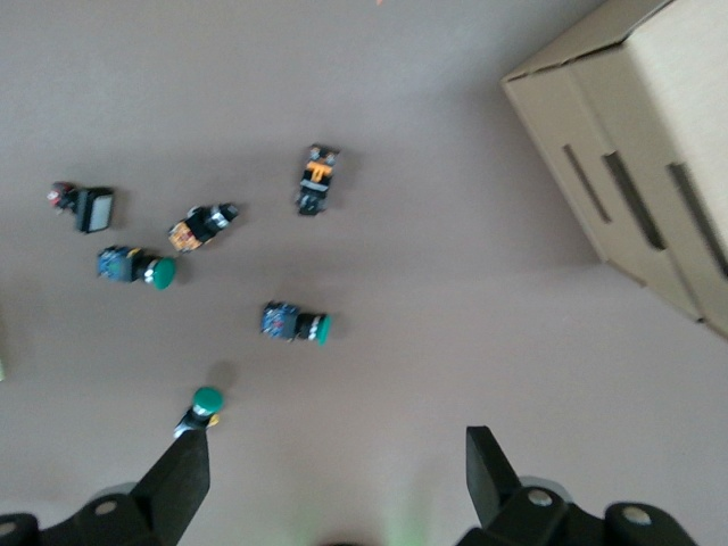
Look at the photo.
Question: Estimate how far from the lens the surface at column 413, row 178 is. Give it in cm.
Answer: 49.0

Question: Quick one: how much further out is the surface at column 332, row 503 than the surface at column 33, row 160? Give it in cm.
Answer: 15.6

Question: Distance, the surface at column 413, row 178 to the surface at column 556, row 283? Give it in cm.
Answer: 21.5

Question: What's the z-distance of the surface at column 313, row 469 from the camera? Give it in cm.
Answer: 63.2

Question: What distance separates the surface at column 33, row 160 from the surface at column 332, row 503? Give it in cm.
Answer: 59.5

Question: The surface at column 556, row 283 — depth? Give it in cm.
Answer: 52.5

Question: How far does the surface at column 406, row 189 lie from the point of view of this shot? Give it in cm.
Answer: 49.4

